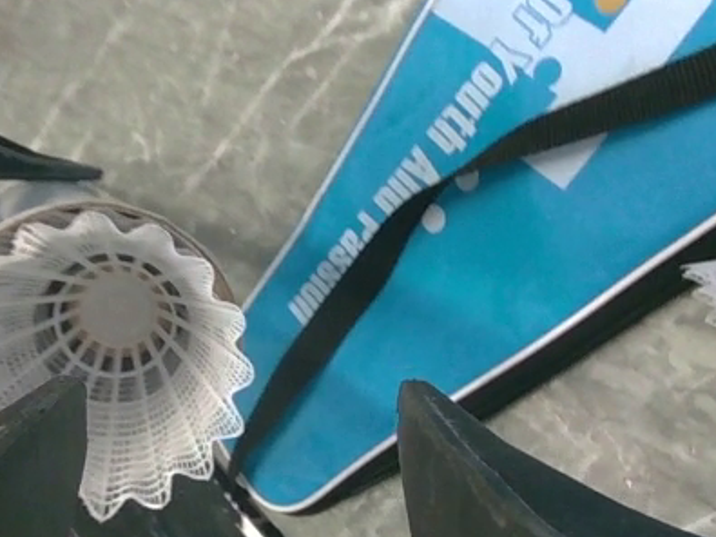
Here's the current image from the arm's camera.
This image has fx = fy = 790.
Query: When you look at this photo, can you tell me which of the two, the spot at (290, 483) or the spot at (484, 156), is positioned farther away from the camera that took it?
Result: the spot at (290, 483)
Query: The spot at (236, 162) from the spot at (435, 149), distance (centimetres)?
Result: 13.9 cm
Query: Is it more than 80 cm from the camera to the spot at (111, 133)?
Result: no
